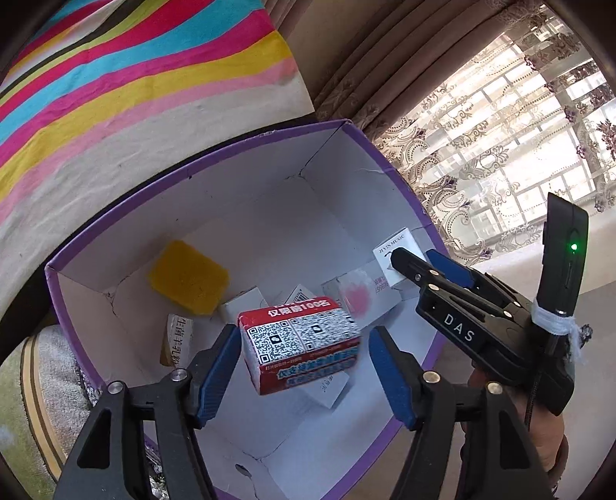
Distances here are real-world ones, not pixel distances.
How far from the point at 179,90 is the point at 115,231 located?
139mm

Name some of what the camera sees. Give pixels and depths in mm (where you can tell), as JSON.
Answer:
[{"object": "red QR-code carton", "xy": [300, 344], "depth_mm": 101}, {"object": "rainbow-striped cloth", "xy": [127, 84]}, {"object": "big purple box", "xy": [390, 177], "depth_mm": 243}, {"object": "yellow sponge", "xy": [189, 275], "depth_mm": 189}]

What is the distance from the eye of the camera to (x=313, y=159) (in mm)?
282

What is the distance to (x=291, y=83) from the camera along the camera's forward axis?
206 millimetres

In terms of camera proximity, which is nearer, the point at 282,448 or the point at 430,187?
the point at 282,448

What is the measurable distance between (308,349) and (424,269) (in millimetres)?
107

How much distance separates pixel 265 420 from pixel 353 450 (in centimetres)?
9.9

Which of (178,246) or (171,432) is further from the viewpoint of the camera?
(178,246)

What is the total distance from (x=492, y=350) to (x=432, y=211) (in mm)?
978

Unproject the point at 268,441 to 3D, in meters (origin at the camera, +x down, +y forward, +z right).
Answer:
(0.187, 0.201, -0.037)

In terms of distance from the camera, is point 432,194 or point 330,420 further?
point 432,194

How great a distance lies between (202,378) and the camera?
2.87 inches

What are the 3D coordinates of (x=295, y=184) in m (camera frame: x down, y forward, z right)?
(-0.109, 0.305, -0.012)

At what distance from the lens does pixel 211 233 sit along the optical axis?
0.237 meters

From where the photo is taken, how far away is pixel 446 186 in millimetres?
767

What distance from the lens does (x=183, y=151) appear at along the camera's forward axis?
0.443 feet

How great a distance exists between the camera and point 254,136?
0.511 ft

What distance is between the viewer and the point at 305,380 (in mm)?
107
